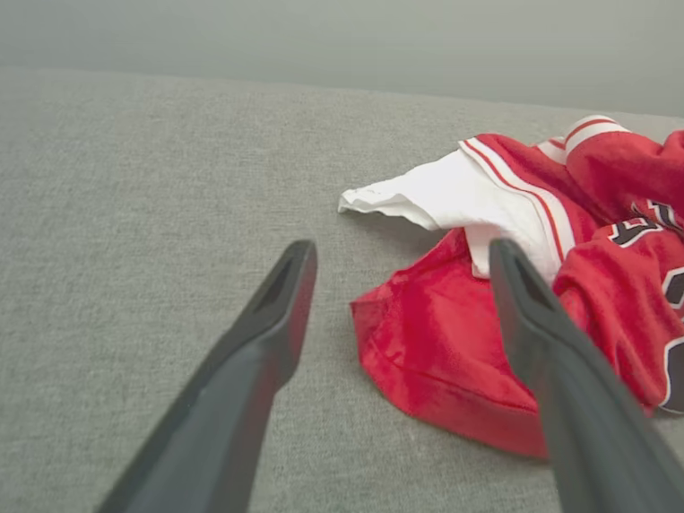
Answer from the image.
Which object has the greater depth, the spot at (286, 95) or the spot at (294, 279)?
The spot at (286, 95) is farther.

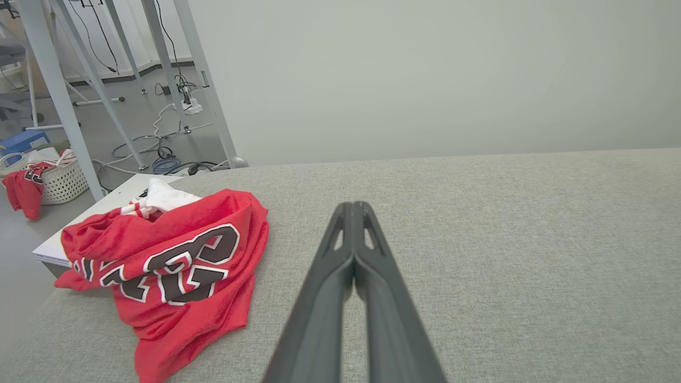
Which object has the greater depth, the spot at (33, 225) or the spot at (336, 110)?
The spot at (33, 225) is farther.

